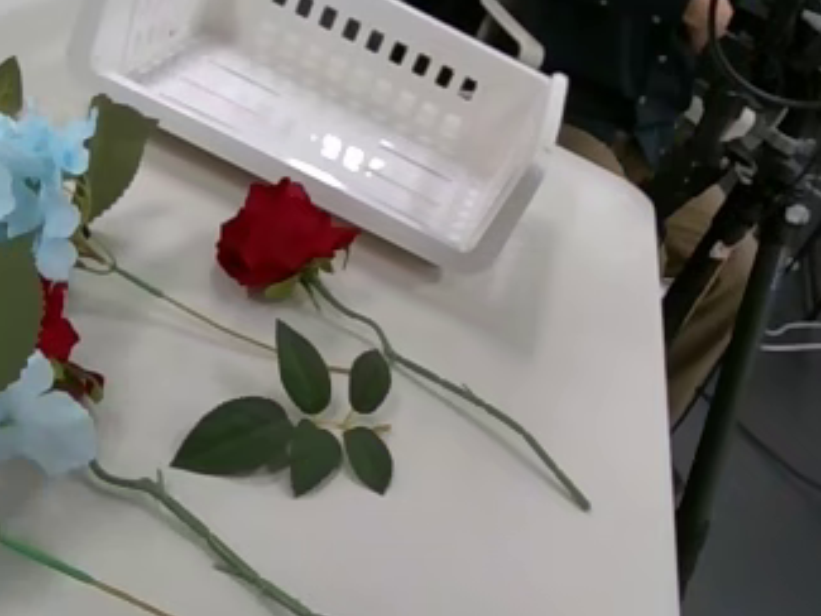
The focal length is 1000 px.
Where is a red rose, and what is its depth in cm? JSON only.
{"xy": [274, 233], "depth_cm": 65.4}
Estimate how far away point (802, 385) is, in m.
2.673
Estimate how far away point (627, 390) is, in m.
0.779
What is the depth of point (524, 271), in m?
0.866
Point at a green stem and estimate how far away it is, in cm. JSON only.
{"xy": [157, 485], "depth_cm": 50.4}
